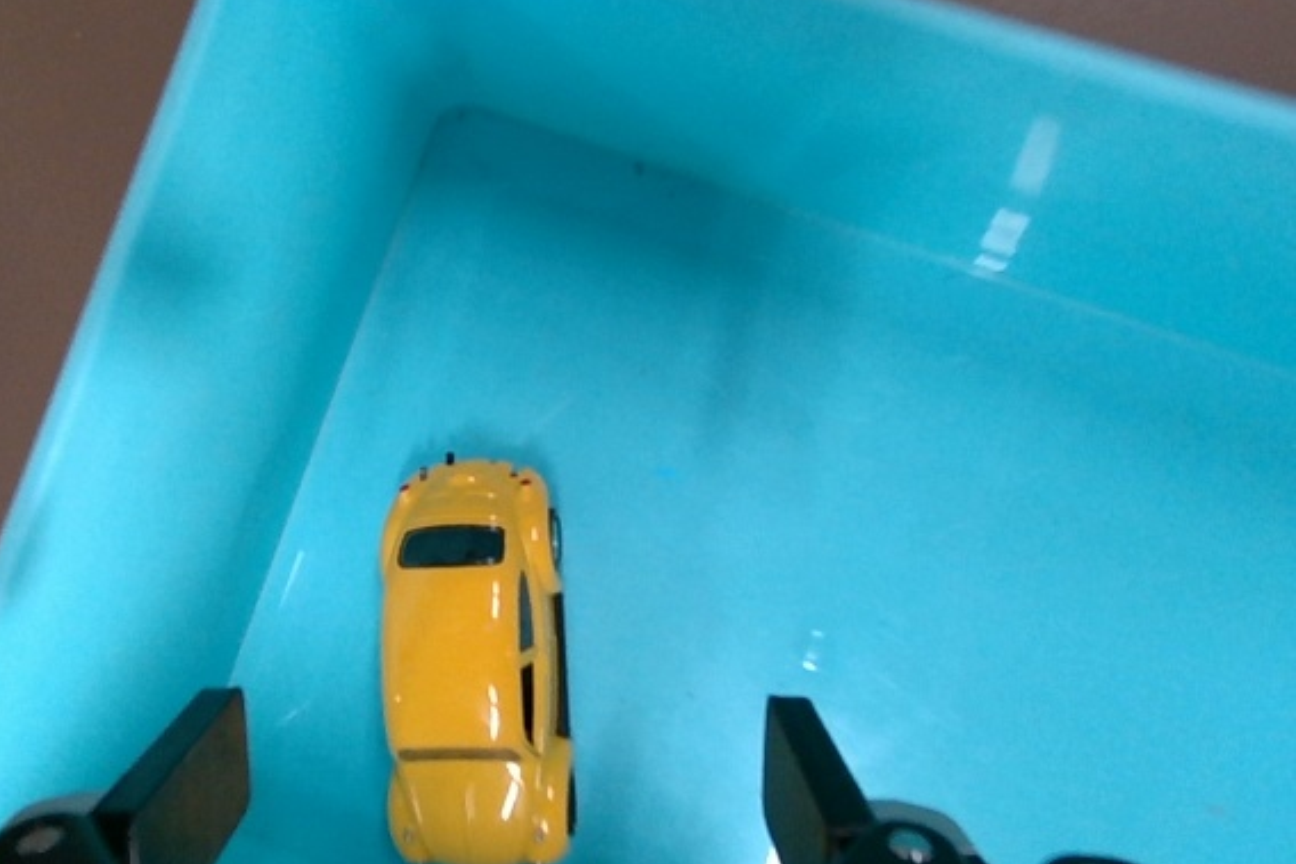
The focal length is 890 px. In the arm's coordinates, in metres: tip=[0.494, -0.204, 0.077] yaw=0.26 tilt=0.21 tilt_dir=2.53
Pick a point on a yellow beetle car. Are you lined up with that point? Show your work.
Yellow beetle car: at (478, 710)
Going straight down, the gripper lands at: (560, 638)
Error right in the image ≈ -0.018 m
Error up in the image ≈ -0.012 m
Image right, in the arm's axes = (cos(yaw), sin(yaw)) = (cos(0.26), sin(0.26)) = (0.966, 0.257)
Image up, in the arm's axes = (-sin(yaw), cos(yaw)) = (-0.257, 0.966)
Move = error right × image right + error up × image up = -0.018 × (0.966, 0.257) + (-0.012) × (-0.257, 0.966) = (-0.014, -0.016) m
Target = tip + move = (0.494, -0.204) + (-0.014, -0.016) = (0.480, -0.220) m
Distance to move = √((-0.014)² + (-0.016)²) = 0.021 m
Lined up (within 0.02 m)? 0.021 ≥ 0.02, so no
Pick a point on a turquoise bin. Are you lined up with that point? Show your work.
Turquoise bin: at (872, 304)
Going straight down, the gripper lands at: (560, 638)
Error right in the image ≈ 0.083 m
Error up in the image ≈ 0.087 m
Image right, in the arm's axes = (cos(yaw), sin(yaw)) = (cos(0.26), sin(0.26)) = (0.966, 0.257)
Image up, in the arm's axes = (-sin(yaw), cos(yaw)) = (-0.257, 0.966)
Move = error right × image right + error up × image up = 0.083 × (0.966, 0.257) + 0.087 × (-0.257, 0.966) = (0.058, 0.105) m
Target = tip + move = (0.494, -0.204) + (0.058, 0.105) = (0.552, -0.099) m
Distance to move = √(0.058² + 0.105²) = 0.120 m
Lined up (within 0.02 m)? 0.120 ≥ 0.02, so no
